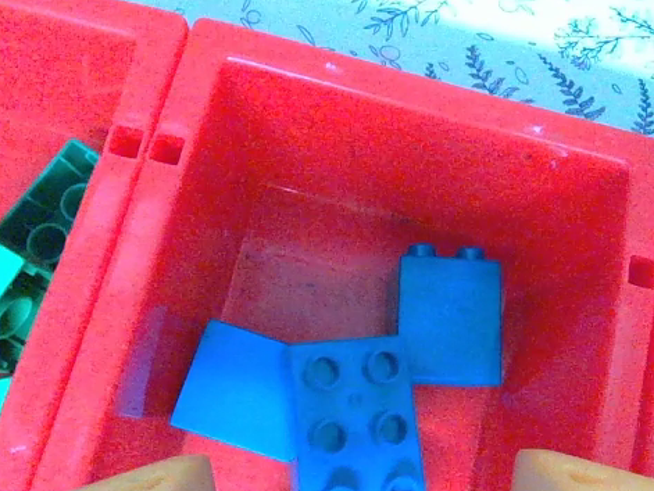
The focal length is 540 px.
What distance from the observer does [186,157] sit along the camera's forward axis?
12.3 centimetres

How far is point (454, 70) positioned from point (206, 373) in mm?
152

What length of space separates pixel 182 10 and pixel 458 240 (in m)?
0.143

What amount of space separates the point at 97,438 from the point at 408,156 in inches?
4.02

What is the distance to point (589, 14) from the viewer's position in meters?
0.228

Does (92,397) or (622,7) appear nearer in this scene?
(92,397)

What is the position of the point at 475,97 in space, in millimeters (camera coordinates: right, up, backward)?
(36, 35, -130)

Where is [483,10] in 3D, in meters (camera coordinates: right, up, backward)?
(0.066, 0.098, -0.227)

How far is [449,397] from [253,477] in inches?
2.82

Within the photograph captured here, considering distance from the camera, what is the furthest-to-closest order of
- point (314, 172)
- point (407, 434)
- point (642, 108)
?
1. point (642, 108)
2. point (314, 172)
3. point (407, 434)

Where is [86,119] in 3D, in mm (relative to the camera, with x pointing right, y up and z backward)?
(-81, 42, -189)

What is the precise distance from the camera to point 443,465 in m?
0.179

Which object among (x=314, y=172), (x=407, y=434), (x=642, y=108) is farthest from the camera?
(x=642, y=108)

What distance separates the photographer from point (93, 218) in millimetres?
121

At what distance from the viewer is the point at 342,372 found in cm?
14.7

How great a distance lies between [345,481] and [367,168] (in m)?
0.090

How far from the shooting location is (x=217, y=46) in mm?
130

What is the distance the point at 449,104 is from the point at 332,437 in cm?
9.1

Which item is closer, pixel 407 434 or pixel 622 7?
pixel 407 434

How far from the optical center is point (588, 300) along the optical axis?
0.132 meters

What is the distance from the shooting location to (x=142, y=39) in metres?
0.131

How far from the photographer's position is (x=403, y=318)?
0.160 m

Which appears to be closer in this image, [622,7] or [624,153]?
[624,153]
